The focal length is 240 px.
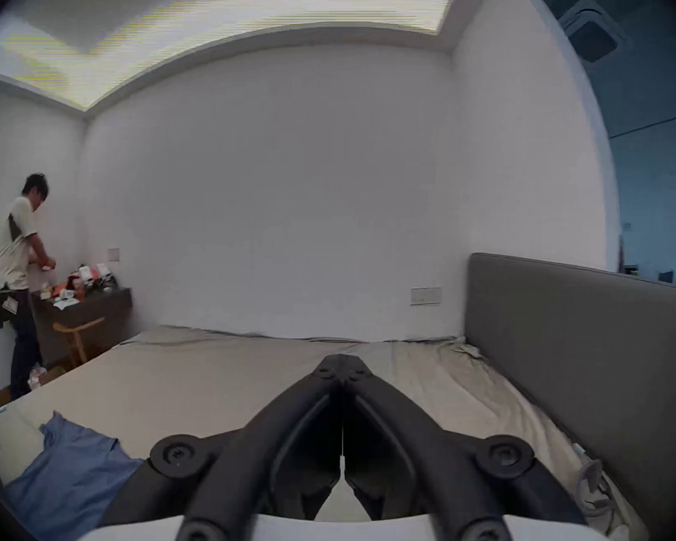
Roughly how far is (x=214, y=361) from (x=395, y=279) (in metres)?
0.985

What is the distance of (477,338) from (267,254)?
1.236m

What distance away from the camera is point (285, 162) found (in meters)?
1.161

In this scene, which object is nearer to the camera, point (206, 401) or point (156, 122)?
point (206, 401)

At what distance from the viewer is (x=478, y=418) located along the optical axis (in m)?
0.592

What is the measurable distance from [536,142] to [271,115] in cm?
133.3

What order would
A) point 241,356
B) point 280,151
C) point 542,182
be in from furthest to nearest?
point 280,151, point 241,356, point 542,182

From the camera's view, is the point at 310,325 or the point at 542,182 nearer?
the point at 542,182

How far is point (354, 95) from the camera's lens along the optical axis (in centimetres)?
108.0

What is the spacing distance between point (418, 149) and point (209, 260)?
133.9cm

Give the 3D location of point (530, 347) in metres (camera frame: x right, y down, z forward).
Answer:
(0.725, 0.299, 0.673)

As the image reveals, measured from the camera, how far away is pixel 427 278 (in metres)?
1.214

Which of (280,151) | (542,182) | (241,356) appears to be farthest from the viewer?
(280,151)

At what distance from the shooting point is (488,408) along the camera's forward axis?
62.5 centimetres

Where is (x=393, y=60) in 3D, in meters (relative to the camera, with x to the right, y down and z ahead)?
(0.329, -1.256, 1.023)

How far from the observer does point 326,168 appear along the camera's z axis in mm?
1156

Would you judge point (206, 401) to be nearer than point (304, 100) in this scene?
Yes

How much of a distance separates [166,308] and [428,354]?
5.466 feet

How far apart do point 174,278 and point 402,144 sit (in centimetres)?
159.8

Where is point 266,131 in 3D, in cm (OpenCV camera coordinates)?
(-40.5, -77.0, 113.6)

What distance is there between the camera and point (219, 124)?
113.8 centimetres

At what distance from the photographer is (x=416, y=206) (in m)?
1.161

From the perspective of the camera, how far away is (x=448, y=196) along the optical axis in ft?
3.744
